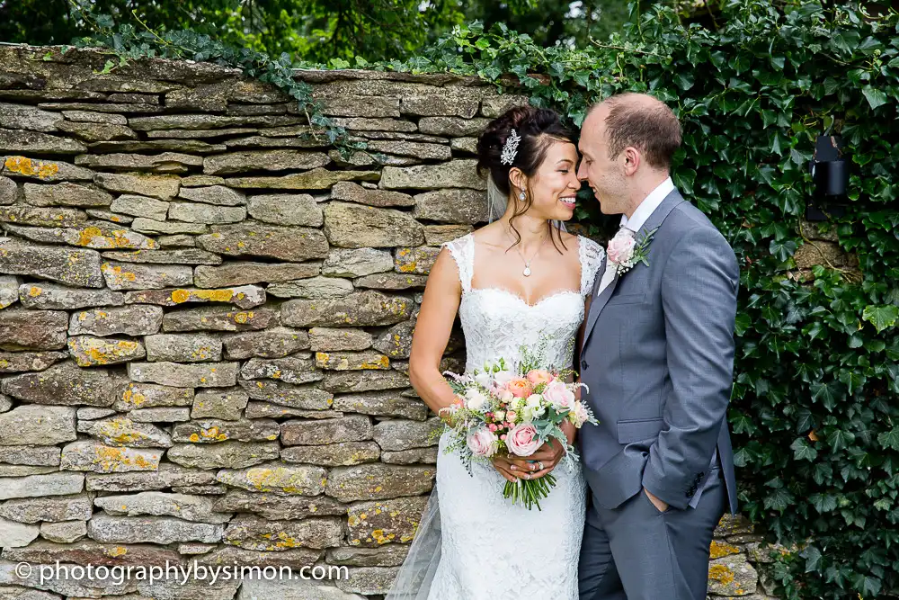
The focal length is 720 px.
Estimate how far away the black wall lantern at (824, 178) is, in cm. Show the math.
Edges: (832, 135), (825, 220)
Physical span ≈ 39.3 cm
Span in the image = sqrt((832 - 825)^2 + (220 - 135)^2) = 85 px
Depth = focal length * physical span / span in the image = 720 * 39.3 / 85 = 332.9 cm
